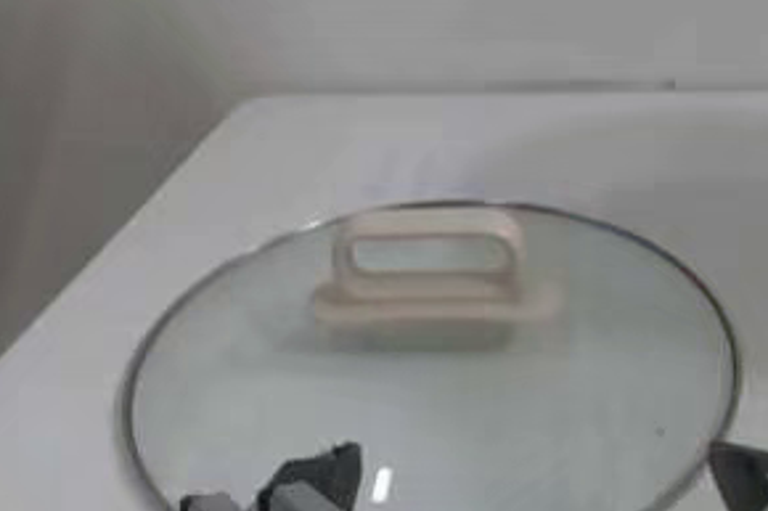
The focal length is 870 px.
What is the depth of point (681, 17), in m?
0.693
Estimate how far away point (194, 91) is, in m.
0.762
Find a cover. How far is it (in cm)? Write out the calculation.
Location: (435, 369)
Opposite edges: (125, 369), (742, 369)
Size in pixels = 742 - 125 = 617 px
Actual size: about 28.9 cm
Depth = focal length * actual size / size in pixels = 870 * 28.9 / 617 = 40.8 cm
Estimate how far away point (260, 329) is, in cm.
43.8
